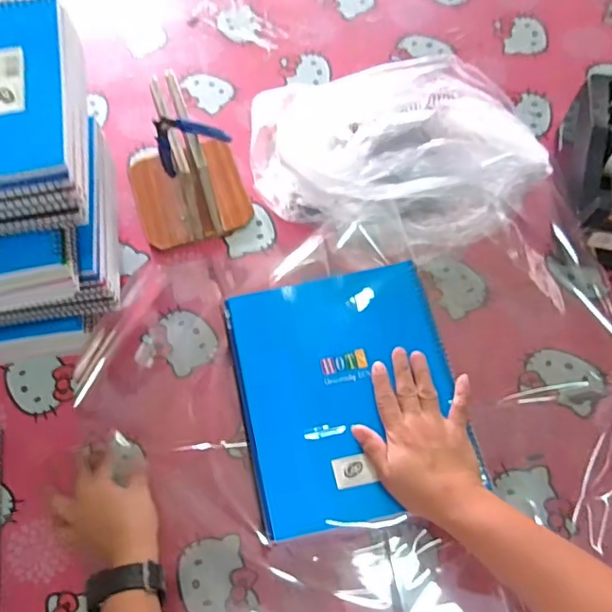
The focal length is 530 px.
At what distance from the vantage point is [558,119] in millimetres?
749

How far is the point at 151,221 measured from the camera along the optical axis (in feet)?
2.193

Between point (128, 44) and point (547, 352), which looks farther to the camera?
point (128, 44)

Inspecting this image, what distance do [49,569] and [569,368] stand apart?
58.2 cm

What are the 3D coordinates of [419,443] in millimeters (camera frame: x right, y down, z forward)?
(99, 123, 454)

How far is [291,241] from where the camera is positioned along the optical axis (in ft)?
2.170

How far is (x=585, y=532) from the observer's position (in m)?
0.496

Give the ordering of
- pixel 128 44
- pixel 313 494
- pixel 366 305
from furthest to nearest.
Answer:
pixel 128 44, pixel 366 305, pixel 313 494

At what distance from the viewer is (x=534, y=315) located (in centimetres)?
61.4

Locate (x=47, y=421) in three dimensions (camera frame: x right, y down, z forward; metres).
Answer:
(-0.284, 0.129, 0.552)

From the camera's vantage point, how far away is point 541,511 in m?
0.507

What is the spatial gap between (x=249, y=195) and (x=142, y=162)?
0.153m

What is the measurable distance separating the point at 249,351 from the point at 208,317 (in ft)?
0.371

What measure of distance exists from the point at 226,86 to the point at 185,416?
0.486m

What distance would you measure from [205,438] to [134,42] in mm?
623

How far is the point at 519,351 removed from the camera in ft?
1.961

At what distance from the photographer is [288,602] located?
465mm

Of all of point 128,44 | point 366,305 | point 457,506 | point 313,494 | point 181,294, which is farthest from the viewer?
point 128,44

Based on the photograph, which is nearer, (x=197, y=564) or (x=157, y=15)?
(x=197, y=564)

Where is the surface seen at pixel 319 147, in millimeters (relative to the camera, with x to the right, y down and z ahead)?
(13, -168, 609)

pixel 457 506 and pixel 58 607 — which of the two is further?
pixel 58 607

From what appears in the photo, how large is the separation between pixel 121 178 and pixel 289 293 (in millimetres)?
313

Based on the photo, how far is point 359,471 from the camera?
0.469 metres
